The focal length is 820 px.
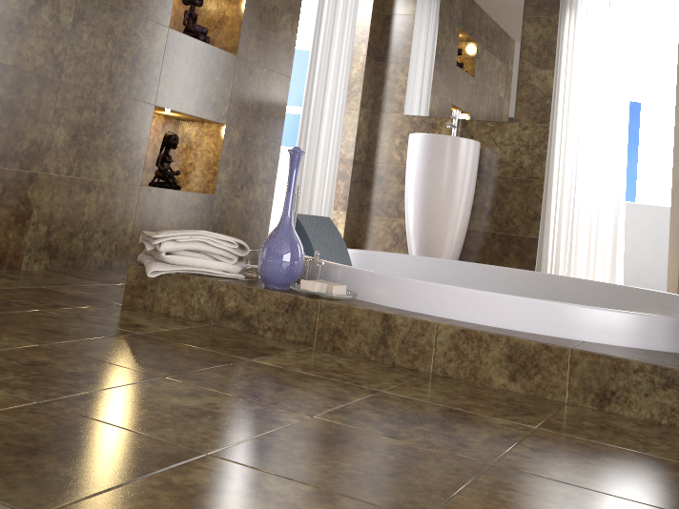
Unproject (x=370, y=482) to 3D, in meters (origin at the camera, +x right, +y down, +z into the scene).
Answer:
(0.04, 0.31, 1.29)

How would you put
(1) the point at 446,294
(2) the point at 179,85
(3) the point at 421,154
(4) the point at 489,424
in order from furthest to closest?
(3) the point at 421,154 > (2) the point at 179,85 > (1) the point at 446,294 > (4) the point at 489,424

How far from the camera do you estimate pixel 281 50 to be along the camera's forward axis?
4.54 metres

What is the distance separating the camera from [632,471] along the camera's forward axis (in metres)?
1.56

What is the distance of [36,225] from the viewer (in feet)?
10.4

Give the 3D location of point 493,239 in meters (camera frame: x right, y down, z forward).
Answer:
(0.98, -0.10, 5.41)

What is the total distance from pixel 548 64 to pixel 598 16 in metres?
0.44

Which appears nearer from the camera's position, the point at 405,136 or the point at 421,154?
the point at 421,154

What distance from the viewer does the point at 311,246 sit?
331cm

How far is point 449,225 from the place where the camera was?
516 centimetres

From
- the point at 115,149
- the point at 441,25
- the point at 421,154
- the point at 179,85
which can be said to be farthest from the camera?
the point at 441,25

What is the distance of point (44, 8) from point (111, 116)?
580 mm

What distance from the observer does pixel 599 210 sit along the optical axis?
16.7 ft

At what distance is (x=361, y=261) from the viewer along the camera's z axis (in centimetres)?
370

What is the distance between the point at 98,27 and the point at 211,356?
5.78 feet

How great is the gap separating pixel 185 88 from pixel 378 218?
2.24 metres

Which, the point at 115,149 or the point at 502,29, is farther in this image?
the point at 502,29

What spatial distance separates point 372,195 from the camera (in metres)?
5.77

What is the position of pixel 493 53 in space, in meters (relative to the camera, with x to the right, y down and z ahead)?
(1.04, -1.31, 5.39)

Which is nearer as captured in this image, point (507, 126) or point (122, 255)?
point (122, 255)

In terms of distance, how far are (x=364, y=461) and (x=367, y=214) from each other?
444cm

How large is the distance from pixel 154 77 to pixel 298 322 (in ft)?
5.55

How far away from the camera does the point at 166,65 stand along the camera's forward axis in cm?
365
